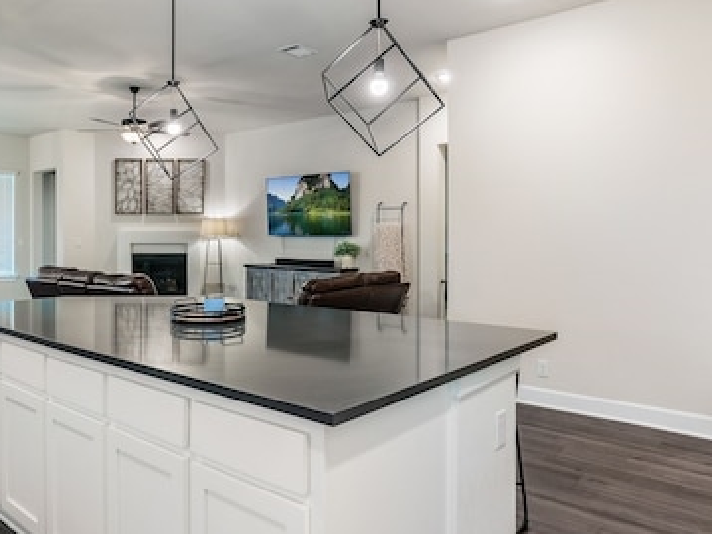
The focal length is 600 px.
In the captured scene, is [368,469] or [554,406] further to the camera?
[554,406]

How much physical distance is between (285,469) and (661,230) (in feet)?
10.9

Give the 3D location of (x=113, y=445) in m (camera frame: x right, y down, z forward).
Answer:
(-0.78, 0.57, 1.86)

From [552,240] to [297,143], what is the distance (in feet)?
14.9

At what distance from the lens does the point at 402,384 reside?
1521mm

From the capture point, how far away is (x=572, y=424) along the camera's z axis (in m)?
4.09

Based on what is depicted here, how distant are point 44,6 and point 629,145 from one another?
157 inches

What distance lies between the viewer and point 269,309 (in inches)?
119

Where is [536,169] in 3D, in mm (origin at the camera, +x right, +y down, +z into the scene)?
(1266, -702, 4359)

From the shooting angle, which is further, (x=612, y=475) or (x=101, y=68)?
(x=101, y=68)

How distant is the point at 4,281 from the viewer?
28.7 feet

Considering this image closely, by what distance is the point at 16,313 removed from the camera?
2690 millimetres

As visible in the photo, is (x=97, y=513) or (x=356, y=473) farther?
(x=97, y=513)

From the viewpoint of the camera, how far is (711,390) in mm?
3831

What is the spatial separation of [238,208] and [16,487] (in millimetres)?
6729

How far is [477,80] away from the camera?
180 inches

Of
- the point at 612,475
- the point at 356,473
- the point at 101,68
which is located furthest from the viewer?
the point at 101,68

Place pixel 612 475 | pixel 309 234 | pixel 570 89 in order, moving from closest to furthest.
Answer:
pixel 612 475, pixel 570 89, pixel 309 234

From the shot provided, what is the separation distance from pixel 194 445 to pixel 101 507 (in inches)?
24.0

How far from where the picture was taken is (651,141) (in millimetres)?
3938

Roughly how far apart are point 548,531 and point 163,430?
1783 millimetres

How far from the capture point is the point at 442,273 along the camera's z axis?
22.1ft

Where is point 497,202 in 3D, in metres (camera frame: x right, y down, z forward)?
(1.03, -0.48, 4.54)
